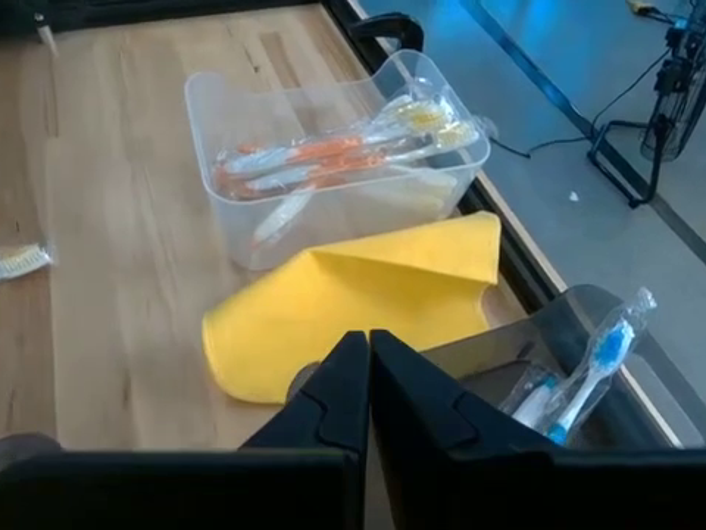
(1) Tell me the distance from the camera to the point at <94, 442>. I need it in meters. A rough figure will do. Leave out the unit.
Solution: 0.27
(2) What's the z-distance of the point at <606, 239> from the camera (meters)? A rough figure will do. Leave out the unit.
Solution: 1.65
(3) Would you say the point at <272, 140> or the point at <665, 415> is farther from the camera?
Solution: point at <272, 140>
